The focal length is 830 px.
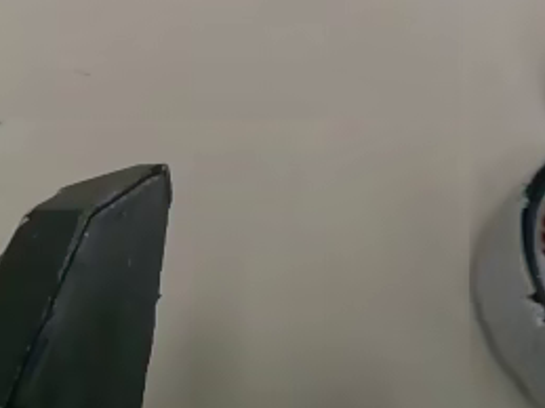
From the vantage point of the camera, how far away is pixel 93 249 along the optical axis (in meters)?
0.080

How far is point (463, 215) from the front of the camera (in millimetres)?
251

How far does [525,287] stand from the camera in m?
0.218

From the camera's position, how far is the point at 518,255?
0.222 meters

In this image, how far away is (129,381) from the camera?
89 millimetres

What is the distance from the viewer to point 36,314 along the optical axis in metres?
0.071

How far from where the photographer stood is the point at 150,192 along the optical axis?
3.85 inches
